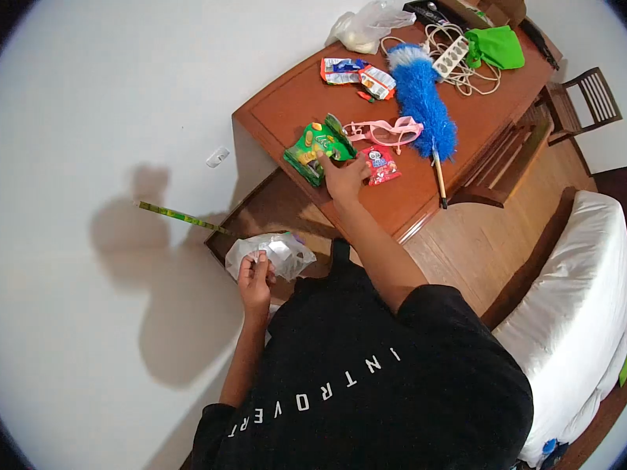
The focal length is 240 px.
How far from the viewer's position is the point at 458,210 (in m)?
1.31

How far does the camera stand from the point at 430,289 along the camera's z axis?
1.124 ft

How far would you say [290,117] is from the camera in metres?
0.59

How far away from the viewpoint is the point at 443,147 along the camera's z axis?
531mm

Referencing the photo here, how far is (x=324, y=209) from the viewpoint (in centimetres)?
58.7

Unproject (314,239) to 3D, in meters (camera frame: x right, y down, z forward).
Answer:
(0.005, 0.024, 1.348)

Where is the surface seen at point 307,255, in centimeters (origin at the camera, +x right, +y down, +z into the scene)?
(-1.4, 4.6, 53.8)

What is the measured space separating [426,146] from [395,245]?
0.34 metres

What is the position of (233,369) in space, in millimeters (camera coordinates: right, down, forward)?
(-146, 244, 369)

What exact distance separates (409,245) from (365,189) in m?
0.87

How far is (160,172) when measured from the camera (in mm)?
529

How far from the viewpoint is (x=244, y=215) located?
4.319ft

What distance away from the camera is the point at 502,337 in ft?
3.19

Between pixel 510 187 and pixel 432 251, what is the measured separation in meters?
0.91

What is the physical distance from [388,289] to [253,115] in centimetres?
55.7

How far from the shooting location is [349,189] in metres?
0.46
